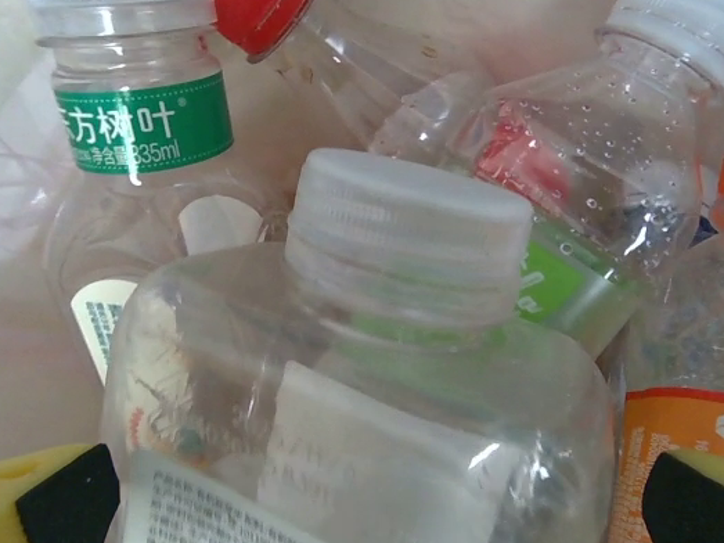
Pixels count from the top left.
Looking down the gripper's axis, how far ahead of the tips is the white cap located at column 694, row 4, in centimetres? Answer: 7.3
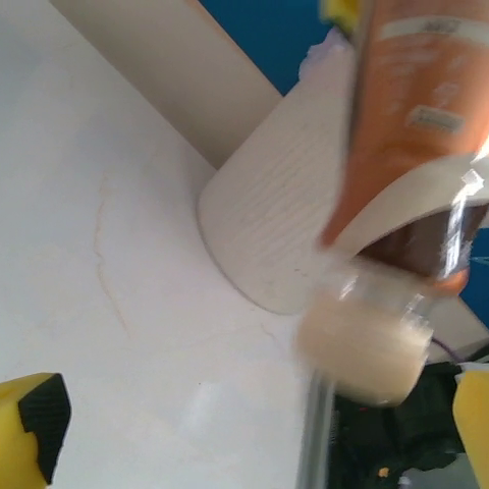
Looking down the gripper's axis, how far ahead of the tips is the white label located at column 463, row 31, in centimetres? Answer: 6.8
